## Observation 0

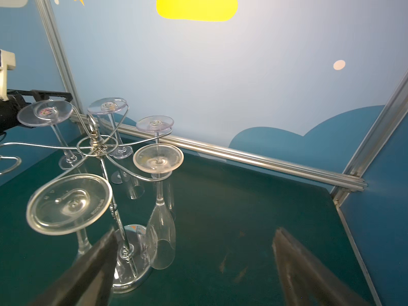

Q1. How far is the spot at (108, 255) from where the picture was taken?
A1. The camera is 9.0 centimeters from the spot at (108, 255).

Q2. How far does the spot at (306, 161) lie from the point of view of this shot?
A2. Somewhere near 67.0 centimeters.

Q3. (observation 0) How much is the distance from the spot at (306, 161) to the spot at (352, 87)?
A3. roughly 26.4 centimeters

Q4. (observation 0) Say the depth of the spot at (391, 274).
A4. About 46.9 centimeters.

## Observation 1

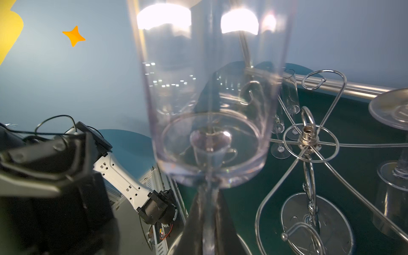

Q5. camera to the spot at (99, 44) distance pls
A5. Maybe 53.6 centimeters.

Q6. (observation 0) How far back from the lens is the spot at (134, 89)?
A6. Somewhere near 69.7 centimeters.

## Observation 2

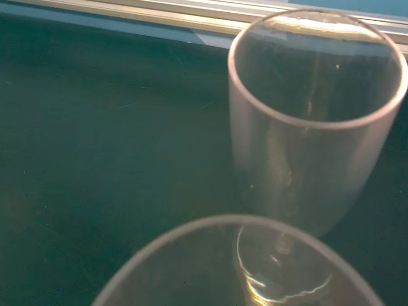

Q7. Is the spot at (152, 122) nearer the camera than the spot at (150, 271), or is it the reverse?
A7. The spot at (150, 271) is closest.

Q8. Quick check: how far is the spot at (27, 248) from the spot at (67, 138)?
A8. Roughly 11.1 centimeters.

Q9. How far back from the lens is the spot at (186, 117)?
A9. Around 35.8 centimeters.

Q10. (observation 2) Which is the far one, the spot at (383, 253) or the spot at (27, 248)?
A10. The spot at (27, 248) is further.

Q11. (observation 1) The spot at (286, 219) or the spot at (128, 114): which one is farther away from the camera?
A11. That's the spot at (128, 114).

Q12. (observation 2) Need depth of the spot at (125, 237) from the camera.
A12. Its depth is about 29.3 centimeters.

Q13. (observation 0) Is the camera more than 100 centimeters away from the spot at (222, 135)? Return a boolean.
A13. False

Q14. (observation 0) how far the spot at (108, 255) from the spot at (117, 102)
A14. It comes to 31.7 centimeters.

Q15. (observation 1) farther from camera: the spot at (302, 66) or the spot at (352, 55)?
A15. The spot at (302, 66) is deeper.

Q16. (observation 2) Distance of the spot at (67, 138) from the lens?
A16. Approximately 36.2 centimeters.

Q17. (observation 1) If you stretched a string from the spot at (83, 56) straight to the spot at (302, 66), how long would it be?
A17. About 88.0 centimeters apart.

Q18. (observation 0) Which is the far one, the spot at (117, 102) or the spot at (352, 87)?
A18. the spot at (352, 87)

